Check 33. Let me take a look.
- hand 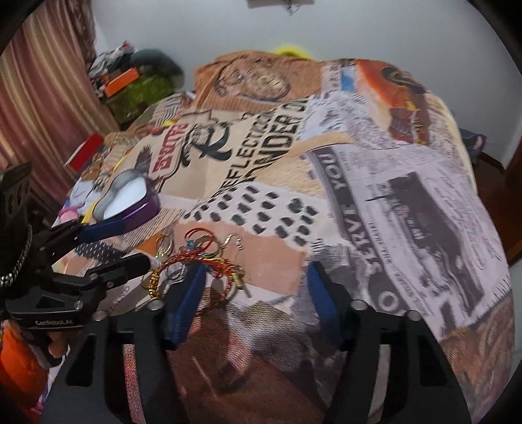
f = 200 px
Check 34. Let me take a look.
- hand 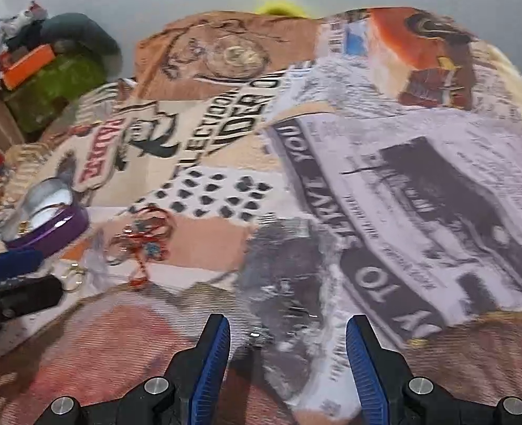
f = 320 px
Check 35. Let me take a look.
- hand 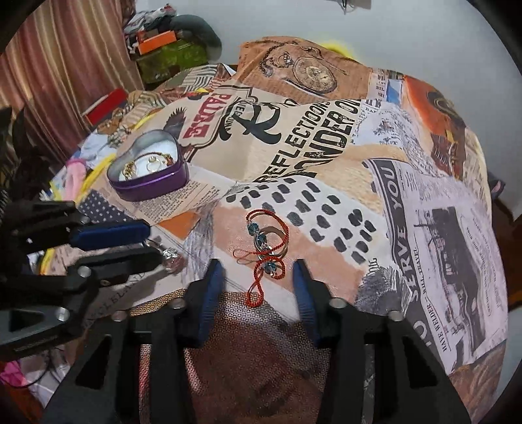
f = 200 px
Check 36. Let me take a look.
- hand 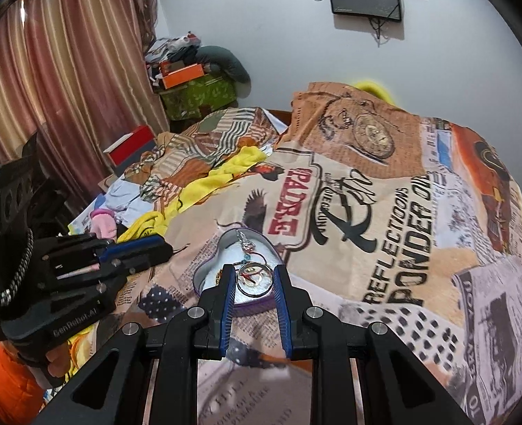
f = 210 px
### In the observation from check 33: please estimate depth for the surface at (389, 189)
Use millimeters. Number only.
177

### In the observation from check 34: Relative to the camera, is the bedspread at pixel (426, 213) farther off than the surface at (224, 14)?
no

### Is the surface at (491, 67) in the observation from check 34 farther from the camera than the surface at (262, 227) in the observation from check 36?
yes

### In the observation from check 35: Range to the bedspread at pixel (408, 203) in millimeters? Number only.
152

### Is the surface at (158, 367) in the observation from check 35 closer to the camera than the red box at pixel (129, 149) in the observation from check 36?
yes

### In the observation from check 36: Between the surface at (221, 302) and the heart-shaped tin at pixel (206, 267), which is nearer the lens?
surface at (221, 302)

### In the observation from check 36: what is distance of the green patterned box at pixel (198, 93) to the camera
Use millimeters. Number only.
1290

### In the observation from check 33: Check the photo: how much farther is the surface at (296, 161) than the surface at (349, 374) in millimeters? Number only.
147

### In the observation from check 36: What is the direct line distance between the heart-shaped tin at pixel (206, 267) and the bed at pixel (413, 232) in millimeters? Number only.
272

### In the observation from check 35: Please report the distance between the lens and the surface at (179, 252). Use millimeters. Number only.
134

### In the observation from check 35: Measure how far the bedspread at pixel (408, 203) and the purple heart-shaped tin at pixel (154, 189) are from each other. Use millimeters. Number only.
266

